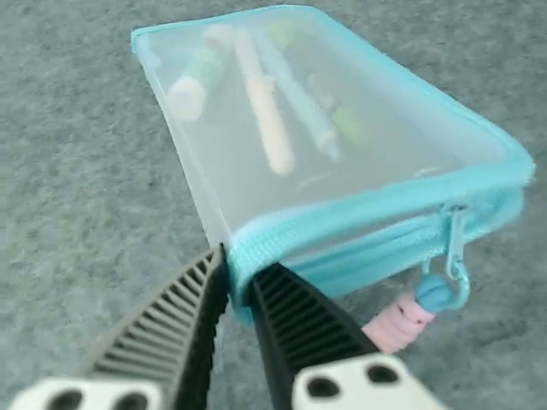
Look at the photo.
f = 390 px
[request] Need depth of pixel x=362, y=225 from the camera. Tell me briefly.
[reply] Around 4.8 inches.
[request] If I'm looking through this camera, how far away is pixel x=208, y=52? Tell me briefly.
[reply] It's roughly 8.9 inches from the lens.
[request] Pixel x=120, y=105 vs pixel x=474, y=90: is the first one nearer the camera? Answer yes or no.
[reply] No.
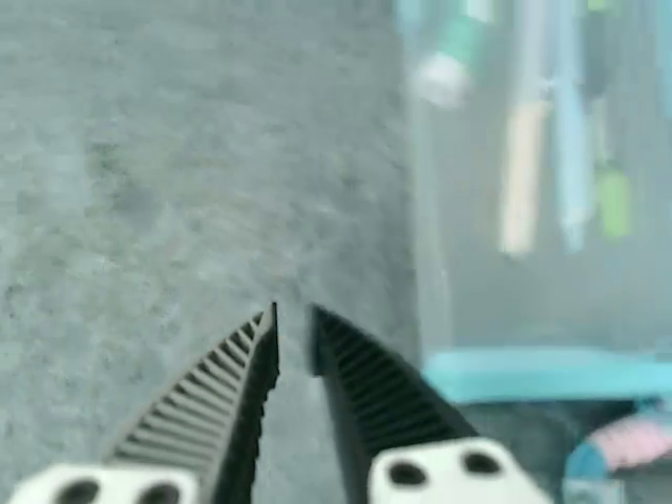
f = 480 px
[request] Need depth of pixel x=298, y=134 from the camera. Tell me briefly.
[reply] Around 7.9 inches.
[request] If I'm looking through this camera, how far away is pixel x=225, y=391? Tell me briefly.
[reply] It's roughly 3.8 inches from the lens.
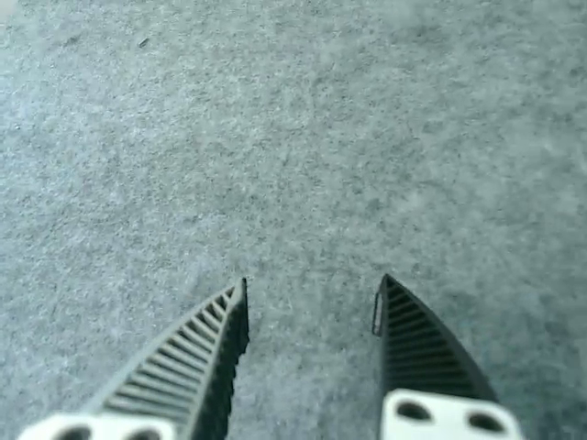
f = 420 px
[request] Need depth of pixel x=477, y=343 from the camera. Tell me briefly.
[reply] Around 5.8 inches.
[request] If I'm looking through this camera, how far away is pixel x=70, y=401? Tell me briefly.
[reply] It's roughly 6.7 inches from the lens.
